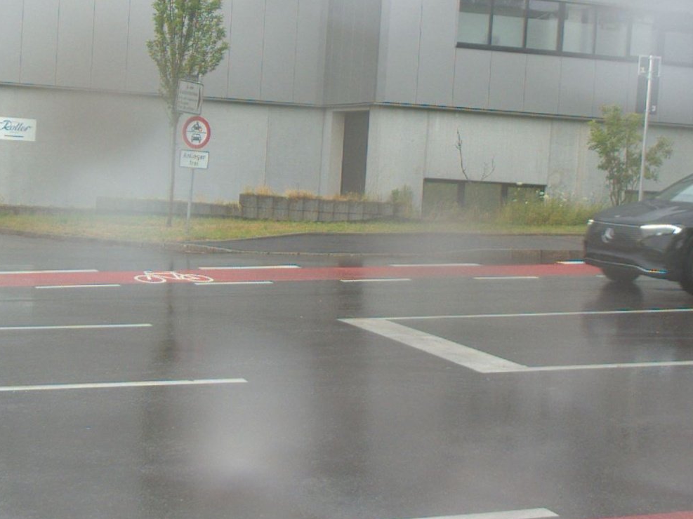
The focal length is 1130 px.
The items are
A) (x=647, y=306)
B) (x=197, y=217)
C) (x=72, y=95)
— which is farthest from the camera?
(x=72, y=95)

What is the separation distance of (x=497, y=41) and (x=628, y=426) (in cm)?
2354

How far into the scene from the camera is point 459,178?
3031 centimetres

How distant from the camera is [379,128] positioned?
96.6 ft

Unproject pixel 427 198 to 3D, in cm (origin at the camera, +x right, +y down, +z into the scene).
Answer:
(235, -171, 3364)

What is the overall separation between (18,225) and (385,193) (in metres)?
10.1

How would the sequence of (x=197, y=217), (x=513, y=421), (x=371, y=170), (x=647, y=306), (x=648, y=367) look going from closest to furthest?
(x=513, y=421), (x=648, y=367), (x=647, y=306), (x=197, y=217), (x=371, y=170)

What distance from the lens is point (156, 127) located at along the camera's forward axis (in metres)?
32.6

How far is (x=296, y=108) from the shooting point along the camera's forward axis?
33781 millimetres

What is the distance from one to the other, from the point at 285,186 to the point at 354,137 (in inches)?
105

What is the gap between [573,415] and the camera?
7.76 meters

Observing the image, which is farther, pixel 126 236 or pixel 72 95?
pixel 72 95

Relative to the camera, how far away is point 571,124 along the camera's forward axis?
30968 millimetres

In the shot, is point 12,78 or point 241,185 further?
point 241,185

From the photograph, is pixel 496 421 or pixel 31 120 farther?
pixel 31 120

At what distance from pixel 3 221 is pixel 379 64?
10.3 meters

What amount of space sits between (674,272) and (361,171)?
16171 mm

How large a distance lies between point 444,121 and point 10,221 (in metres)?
11.8

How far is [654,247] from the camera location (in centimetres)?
1569

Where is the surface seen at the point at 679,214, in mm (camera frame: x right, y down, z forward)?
(4370, -579, 15413)

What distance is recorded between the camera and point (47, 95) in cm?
3164

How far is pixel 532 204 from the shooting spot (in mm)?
26083

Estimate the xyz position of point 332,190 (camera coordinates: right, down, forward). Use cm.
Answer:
(-43, -195, 3366)
